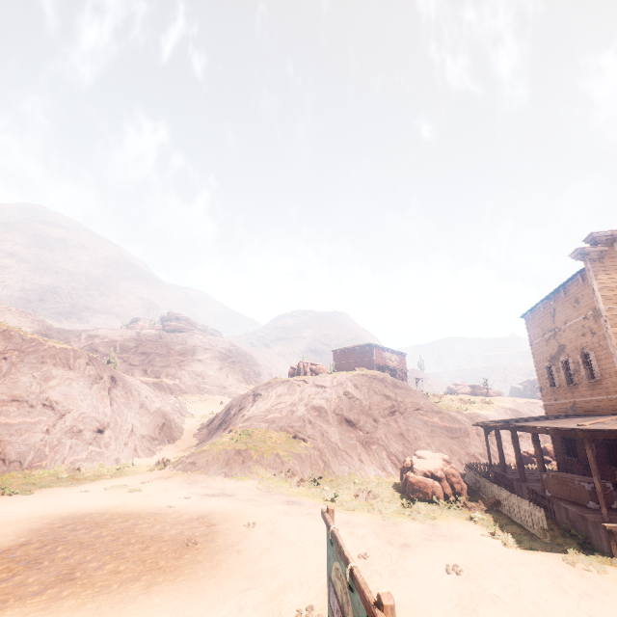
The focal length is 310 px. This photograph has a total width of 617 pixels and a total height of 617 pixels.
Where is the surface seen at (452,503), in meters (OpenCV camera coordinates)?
(6.53, 8.84, 13.97)

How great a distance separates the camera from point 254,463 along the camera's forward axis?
64.1 feet

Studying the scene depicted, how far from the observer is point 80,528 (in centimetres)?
1100

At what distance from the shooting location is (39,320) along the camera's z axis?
6166 cm

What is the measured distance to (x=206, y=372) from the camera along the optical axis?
2275 inches

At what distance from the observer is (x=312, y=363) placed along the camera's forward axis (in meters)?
36.5

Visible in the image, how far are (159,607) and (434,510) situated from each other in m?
11.2

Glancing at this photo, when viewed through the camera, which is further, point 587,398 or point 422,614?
point 587,398

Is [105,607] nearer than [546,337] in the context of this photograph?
Yes

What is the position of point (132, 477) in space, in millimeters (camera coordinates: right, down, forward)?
(-11210, 10780, 19656)

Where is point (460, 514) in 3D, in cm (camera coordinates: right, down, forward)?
(629, 853, 1279)

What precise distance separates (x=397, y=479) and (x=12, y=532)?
19.3 meters

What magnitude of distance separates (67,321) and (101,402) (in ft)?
200

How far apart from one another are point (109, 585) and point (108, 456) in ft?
63.5

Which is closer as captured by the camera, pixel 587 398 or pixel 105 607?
pixel 105 607

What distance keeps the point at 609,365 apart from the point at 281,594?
16713 mm

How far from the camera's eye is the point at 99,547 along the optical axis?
31.2ft

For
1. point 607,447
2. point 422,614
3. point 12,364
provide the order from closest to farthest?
point 422,614 → point 607,447 → point 12,364

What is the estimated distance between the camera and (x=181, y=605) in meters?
6.67

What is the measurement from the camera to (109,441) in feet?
79.6

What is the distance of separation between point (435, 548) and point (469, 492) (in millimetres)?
9014

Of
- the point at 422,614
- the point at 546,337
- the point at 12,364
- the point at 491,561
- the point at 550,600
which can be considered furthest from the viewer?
the point at 12,364

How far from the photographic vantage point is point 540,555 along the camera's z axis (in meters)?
9.39
